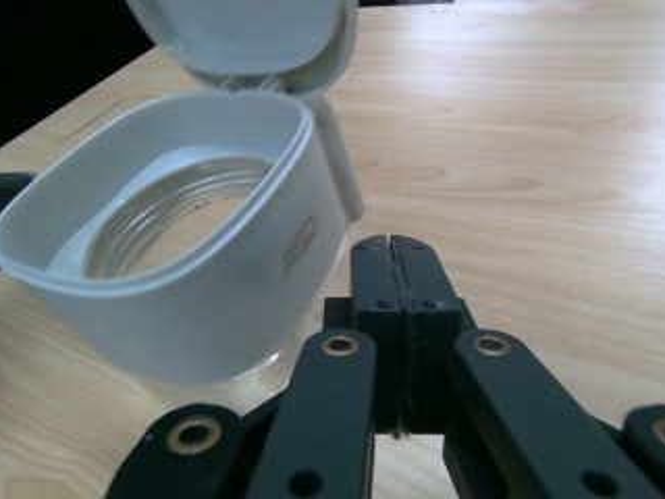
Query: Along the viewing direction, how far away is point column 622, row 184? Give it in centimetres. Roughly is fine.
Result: 21 centimetres
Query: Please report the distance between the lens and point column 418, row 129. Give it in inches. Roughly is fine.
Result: 11 inches
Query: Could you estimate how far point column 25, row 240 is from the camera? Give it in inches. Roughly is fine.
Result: 5 inches
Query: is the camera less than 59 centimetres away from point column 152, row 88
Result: Yes
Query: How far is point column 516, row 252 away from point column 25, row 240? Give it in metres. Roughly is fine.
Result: 0.18 metres
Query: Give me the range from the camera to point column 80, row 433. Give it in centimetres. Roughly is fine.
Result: 19 centimetres
